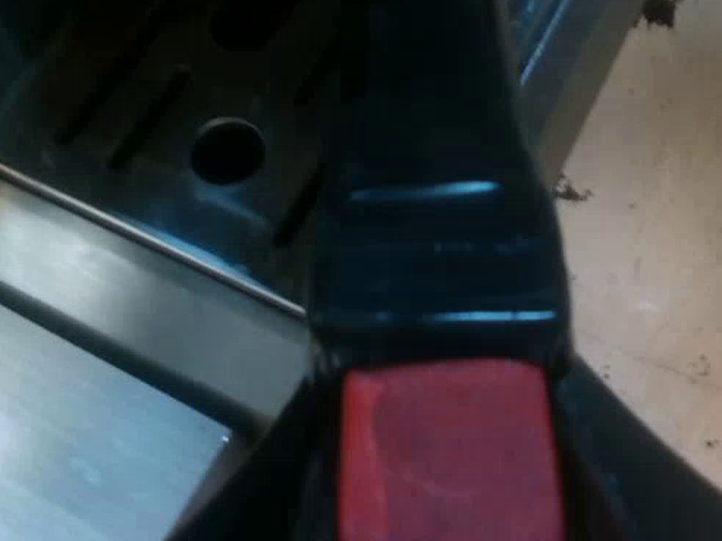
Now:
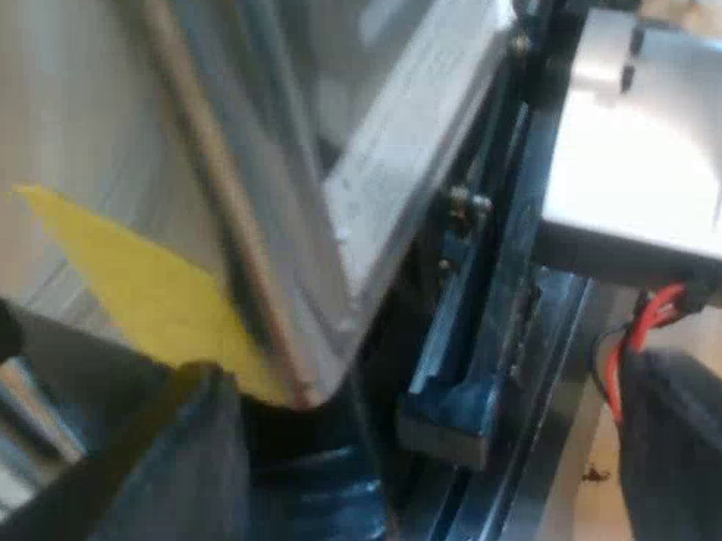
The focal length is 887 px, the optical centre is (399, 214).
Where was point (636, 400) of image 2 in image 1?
on the gripper
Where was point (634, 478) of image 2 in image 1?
on the gripper
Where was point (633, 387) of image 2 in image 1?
on the gripper
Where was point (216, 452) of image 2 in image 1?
on the gripper
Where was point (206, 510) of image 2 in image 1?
on the gripper
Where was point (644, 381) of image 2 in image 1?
on the gripper
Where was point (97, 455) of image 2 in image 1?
on the gripper
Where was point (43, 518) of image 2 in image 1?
on the gripper
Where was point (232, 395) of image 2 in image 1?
on the gripper
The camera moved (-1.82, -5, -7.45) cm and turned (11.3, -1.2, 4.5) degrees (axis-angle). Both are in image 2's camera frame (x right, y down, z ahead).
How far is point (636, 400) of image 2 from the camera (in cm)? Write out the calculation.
Match in image 1: it moves with the camera, so can't triangulate
Depth ≈ 11.0 cm
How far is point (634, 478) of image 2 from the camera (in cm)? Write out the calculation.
Match in image 1: it moves with the camera, so can't triangulate
Depth ≈ 11.2 cm
